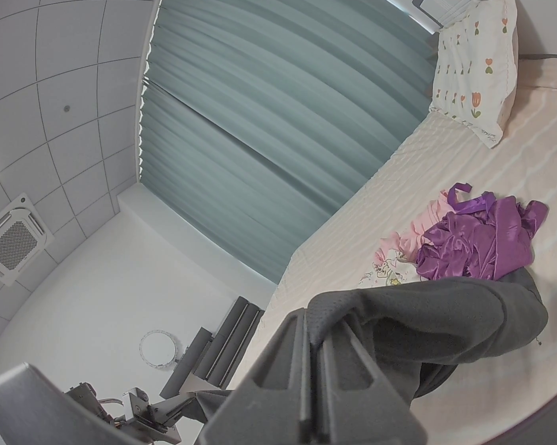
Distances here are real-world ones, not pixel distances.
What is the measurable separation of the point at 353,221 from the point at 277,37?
140.9cm

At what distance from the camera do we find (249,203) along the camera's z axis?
91.75 inches

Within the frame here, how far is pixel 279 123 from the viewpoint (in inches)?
62.68

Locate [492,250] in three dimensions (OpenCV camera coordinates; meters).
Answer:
(0.355, 0.058, 0.234)

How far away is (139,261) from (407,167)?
3431 mm

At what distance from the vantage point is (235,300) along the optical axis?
2.97 metres

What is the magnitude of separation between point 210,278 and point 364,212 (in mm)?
2535

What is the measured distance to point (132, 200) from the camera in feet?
9.45

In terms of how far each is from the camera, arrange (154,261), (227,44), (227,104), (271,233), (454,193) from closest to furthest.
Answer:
(454,193), (227,44), (227,104), (271,233), (154,261)

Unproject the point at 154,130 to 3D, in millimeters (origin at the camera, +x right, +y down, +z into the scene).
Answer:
(-1576, -1096, 2243)

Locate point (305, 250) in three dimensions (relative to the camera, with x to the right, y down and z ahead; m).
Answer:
(0.214, 0.229, 1.663)

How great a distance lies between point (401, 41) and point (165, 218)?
345.8 cm

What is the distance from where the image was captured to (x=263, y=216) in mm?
2373

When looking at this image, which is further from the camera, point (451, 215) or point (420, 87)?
point (420, 87)

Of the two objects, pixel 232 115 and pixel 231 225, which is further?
pixel 231 225

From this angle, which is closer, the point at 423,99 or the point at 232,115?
the point at 423,99

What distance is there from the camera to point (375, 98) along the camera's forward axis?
1179 mm

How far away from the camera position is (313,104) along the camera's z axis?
1.38m

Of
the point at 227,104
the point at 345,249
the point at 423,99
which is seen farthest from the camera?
the point at 227,104

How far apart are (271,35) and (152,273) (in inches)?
126.14

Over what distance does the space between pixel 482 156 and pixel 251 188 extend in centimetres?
199.0

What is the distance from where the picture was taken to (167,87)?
178.0cm

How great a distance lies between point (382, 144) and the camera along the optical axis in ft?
4.46
